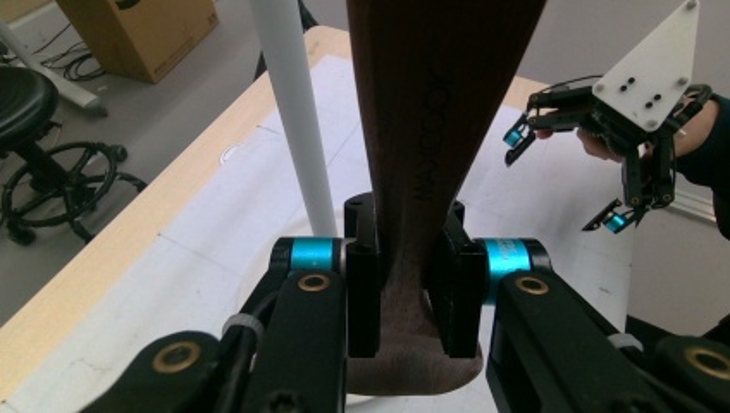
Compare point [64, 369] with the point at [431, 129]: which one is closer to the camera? the point at [431, 129]
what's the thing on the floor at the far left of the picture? a black stool on wheels
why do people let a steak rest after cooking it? resting helps the meat hold on to its juices when you cut it.
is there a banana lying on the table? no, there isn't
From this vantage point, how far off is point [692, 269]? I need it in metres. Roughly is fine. about 1.06 m
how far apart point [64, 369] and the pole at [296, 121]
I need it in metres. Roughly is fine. about 0.36 m
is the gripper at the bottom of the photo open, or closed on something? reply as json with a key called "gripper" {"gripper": "closed on something"}
